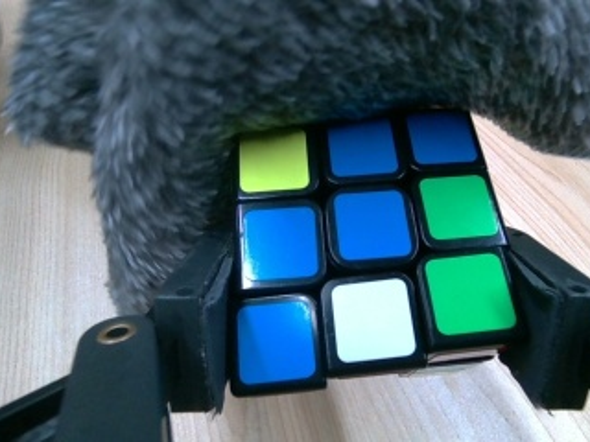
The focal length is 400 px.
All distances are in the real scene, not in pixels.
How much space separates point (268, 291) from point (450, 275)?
0.117ft

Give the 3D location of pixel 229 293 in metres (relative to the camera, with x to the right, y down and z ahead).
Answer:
(-0.012, 0.014, 0.079)

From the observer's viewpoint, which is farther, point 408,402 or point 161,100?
point 408,402

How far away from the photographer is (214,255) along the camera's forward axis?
8.1 cm

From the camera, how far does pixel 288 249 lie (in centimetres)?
8.1

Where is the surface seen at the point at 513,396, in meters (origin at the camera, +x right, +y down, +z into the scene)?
(0.096, 0.078, 0.168)

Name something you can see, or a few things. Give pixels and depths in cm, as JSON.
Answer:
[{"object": "cube", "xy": [369, 249], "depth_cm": 7.9}, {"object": "cloth", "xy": [305, 63], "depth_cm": 8.9}]

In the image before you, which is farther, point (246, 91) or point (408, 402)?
point (408, 402)

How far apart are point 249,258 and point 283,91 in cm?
4.0

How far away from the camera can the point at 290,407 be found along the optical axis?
0.167 metres

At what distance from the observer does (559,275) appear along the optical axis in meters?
0.068

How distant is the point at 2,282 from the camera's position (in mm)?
203

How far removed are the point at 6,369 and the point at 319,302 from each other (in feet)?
0.549

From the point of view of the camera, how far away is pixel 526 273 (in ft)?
0.237

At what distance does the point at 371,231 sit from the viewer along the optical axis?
0.080 m

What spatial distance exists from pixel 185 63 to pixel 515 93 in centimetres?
7.5

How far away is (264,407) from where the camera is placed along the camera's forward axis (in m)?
0.167
